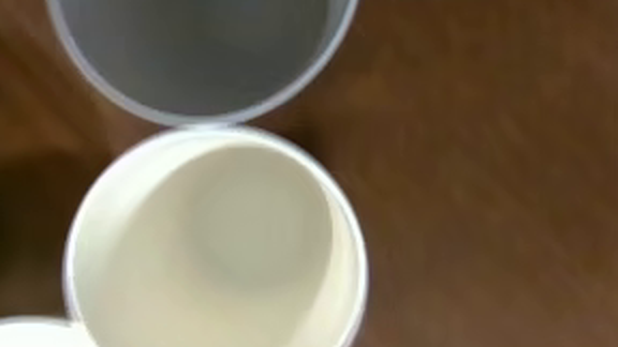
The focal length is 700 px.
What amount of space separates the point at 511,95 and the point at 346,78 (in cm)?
5.8

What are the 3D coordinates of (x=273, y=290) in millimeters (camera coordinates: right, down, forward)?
(-13, 42, 248)

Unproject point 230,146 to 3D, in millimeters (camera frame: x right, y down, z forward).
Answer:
(-27, -9, 235)

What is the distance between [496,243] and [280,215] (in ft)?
0.261

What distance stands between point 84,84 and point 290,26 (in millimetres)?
81

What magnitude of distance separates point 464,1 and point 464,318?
114 mm

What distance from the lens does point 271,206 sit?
0.813 ft

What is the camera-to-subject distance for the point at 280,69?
0.253 m

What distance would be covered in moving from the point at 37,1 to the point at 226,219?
0.359 feet

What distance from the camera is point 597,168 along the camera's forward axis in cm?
25.3

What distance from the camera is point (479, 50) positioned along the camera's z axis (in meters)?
0.252

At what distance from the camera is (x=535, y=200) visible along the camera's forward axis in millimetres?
255

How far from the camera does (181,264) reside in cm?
24.4

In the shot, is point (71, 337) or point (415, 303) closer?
point (71, 337)

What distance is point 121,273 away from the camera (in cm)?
21.1

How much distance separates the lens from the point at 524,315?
25.9cm

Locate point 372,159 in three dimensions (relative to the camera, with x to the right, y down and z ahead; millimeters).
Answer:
(23, -5, 257)

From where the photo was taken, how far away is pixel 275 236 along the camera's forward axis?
251 mm

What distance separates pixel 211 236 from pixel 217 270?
13mm

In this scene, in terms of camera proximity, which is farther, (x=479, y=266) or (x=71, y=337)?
(x=479, y=266)

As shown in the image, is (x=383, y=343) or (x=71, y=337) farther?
(x=383, y=343)
